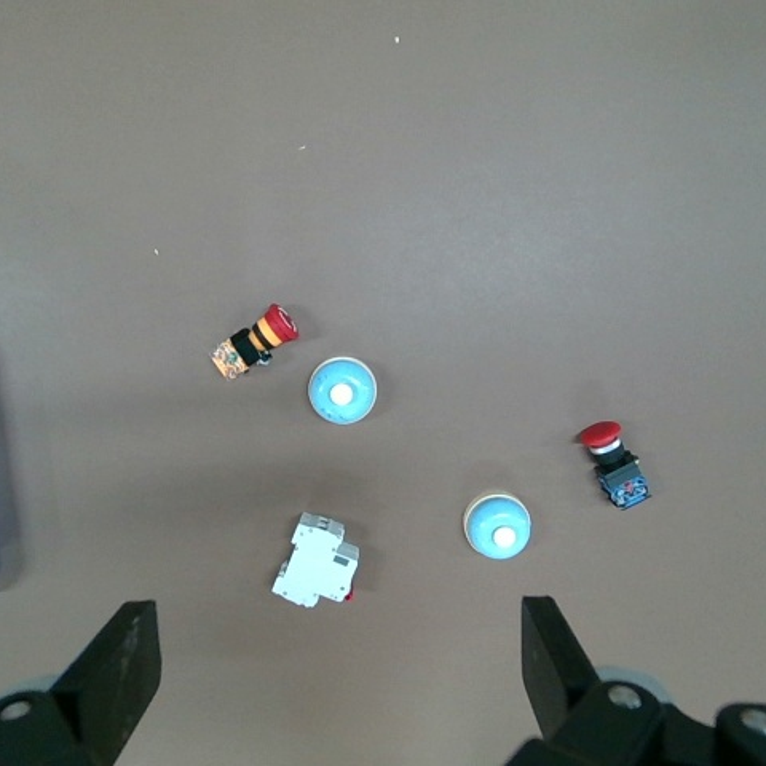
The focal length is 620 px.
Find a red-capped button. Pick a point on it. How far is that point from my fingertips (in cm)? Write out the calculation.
Where the fingertips would meet: at (339, 610), depth ≈ 16.4 cm
Red-capped button: at (602, 434), depth ≈ 56.7 cm
Ahead = object depth − fingertip depth = 56.7 − 16.4 = 40.3 cm
Right of the fingertips ≈ 21.5 cm
Down from the fingertips ≈ -1.4 cm
Distance = √(ahead² + right² + down²) = √(40.3² + 21.5² + (-1.4)²) = 45.7 cm
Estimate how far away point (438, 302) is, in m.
0.58
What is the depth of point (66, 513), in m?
0.61
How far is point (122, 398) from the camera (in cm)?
59.4
